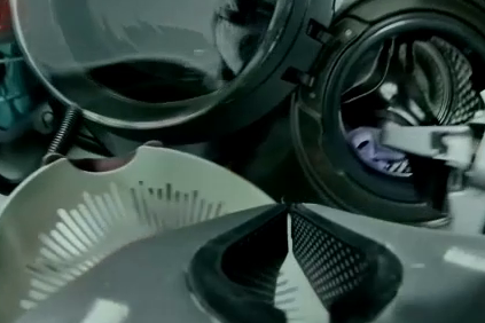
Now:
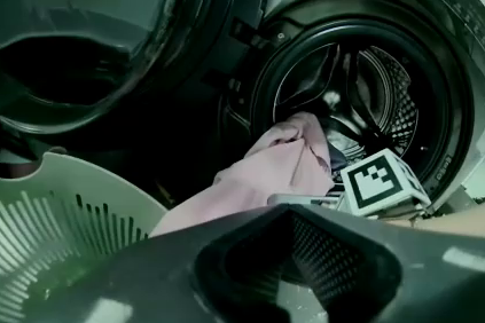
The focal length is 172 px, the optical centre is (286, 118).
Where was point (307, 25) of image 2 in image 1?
[372, 21]
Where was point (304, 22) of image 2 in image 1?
[369, 18]
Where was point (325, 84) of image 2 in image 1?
[381, 76]
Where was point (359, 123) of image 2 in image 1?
[417, 114]
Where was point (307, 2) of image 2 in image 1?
[370, 0]
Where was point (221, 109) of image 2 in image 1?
[294, 103]
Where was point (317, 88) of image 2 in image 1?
[373, 81]
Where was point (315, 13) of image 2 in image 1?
[379, 9]
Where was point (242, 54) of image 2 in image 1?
[316, 51]
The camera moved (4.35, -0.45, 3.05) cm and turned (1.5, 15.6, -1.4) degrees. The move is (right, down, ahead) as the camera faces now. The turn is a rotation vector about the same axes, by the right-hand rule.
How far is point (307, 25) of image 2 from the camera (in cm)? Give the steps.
In image 1: (372, 21)
Lens distortion: too large to triangulate
Estimated depth ≈ 27.0 cm
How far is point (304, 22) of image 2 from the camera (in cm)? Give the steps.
In image 1: (369, 18)
Lens distortion: too large to triangulate
Estimated depth ≈ 26.8 cm
